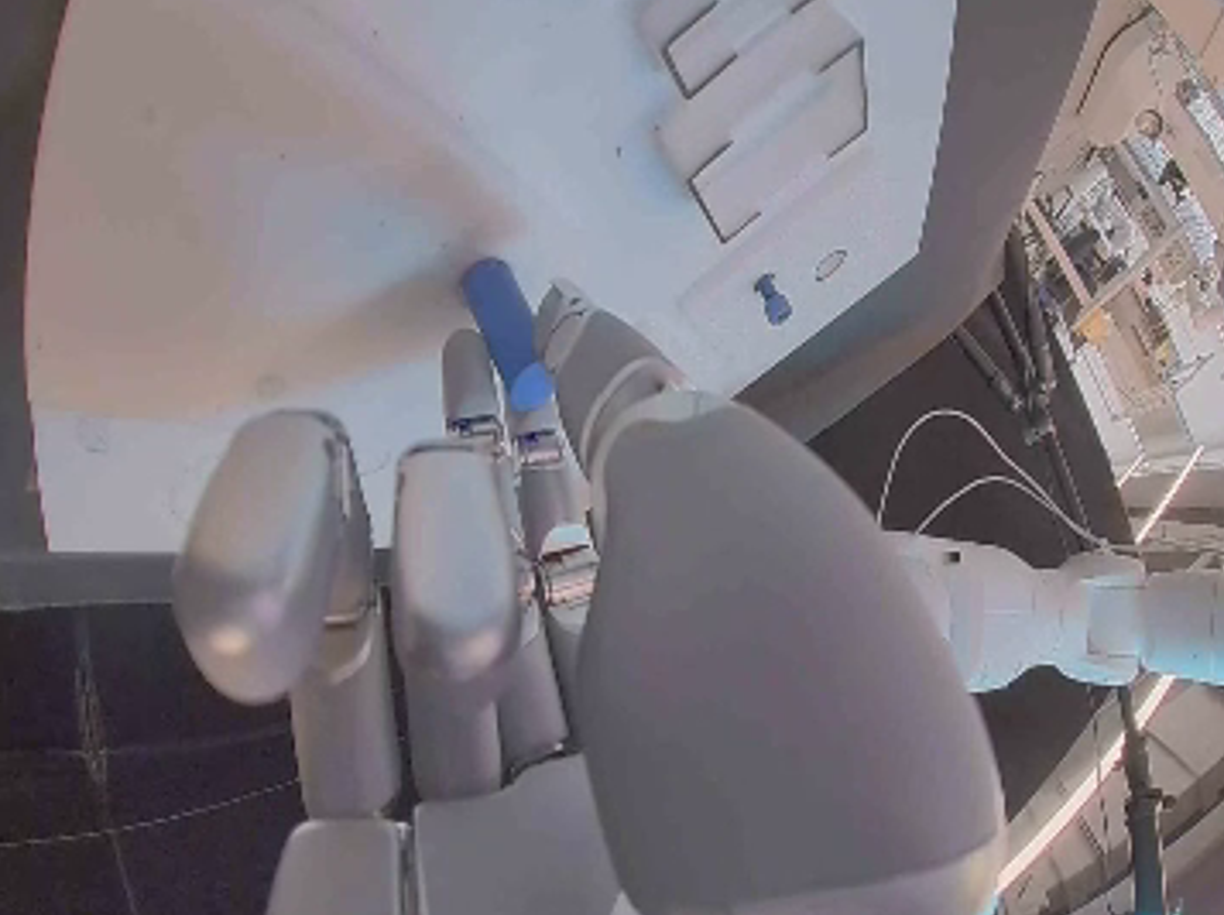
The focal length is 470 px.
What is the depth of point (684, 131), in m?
0.126
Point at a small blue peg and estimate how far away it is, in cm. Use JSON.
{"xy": [505, 327], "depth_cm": 13.0}
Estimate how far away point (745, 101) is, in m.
0.121
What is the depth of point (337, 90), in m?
0.079
